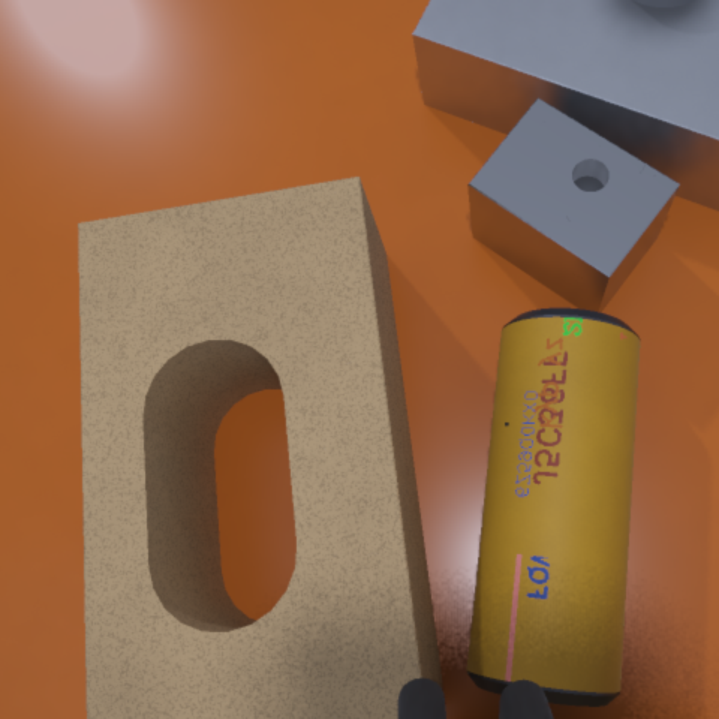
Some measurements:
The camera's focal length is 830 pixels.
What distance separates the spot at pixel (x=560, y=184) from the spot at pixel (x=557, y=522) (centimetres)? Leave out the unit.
13

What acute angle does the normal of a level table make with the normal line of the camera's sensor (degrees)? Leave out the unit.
19

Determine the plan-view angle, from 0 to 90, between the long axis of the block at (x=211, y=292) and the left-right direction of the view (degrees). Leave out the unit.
84

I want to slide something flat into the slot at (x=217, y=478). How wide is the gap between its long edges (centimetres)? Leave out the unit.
5

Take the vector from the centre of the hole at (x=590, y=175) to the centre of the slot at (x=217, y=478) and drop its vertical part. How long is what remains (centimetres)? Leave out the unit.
17

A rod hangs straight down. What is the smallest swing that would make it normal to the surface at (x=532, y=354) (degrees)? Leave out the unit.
32

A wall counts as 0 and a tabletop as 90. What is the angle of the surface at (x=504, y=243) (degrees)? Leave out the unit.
0

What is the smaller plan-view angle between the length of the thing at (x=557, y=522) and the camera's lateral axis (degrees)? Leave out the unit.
82

